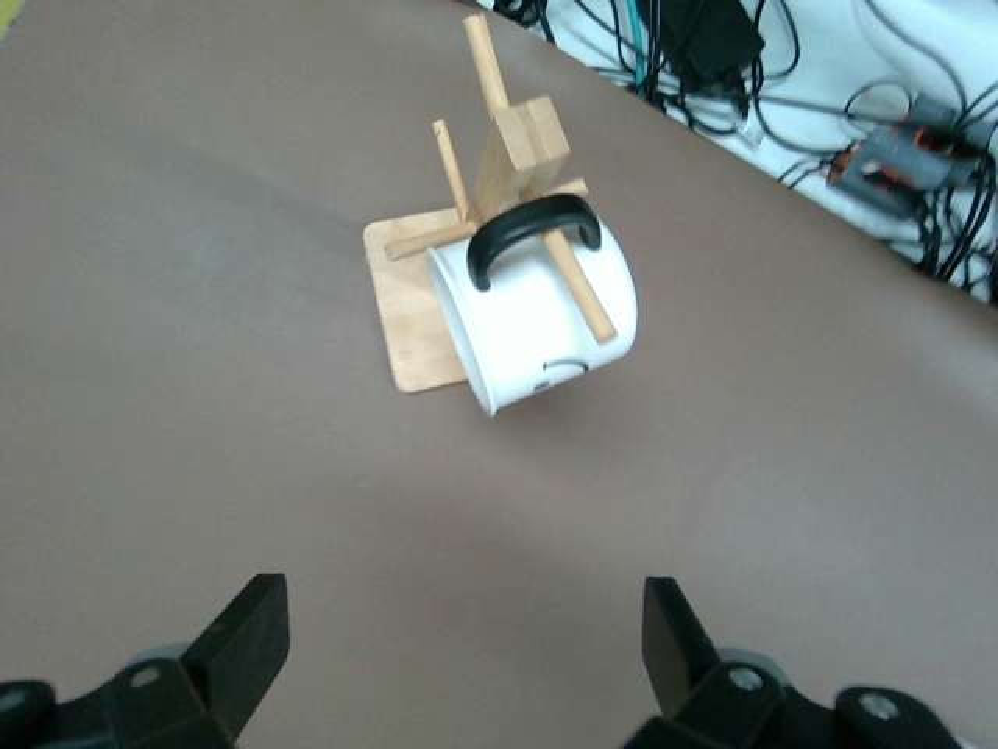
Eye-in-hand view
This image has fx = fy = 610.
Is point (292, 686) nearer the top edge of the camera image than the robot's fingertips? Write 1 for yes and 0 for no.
0

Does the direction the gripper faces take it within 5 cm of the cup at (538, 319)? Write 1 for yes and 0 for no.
0

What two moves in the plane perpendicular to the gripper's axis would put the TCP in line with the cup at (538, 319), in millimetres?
right 26 mm; up 80 mm

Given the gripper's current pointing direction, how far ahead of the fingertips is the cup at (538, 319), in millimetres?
~130 mm

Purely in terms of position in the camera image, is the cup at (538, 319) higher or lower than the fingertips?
higher

